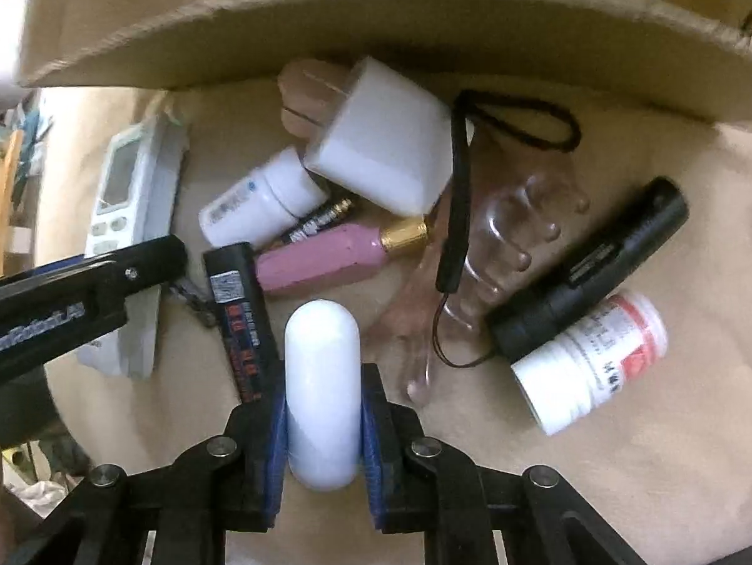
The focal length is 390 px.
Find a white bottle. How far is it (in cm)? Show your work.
Position in the image: (261, 200)
Endpoints: (240, 180), (281, 235)
Apparent span = sqrt((281 - 240)**2 + (235 - 180)**2) = 69 px
Physical span ~ 2.6 cm
Distance = focal length * physical span / apparent span = 390 * 2.6 / 69 = 14.7 cm
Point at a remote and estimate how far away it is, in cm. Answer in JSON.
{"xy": [129, 200], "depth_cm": 15.8}
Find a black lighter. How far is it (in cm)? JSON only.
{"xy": [241, 318], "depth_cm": 13.8}
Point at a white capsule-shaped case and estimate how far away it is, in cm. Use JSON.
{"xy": [323, 394], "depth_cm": 9.6}
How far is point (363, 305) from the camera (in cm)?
14.0
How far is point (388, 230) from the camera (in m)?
0.127
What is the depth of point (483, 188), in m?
0.124
